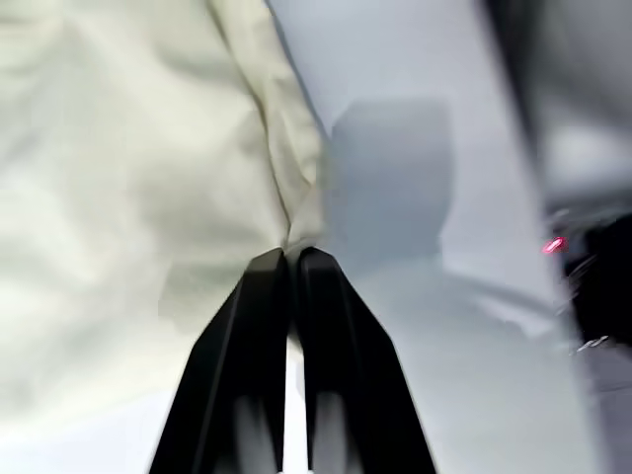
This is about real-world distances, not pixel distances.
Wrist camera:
(1) Distance of point (x=330, y=46) relative to point (x=313, y=222)? No need to be exact. Tell me briefly.
Solution: Roughly 8 centimeters in a straight line.
(2) camera to point (x=233, y=104) distance pls
No need to be exact. Answer in a sentence.
Solution: It's roughly 12 centimeters from the lens.
(3) what depth is point (x=313, y=222) at
No need to be exact. Answer in a sentence.
Solution: I'd estimate 11 centimeters.
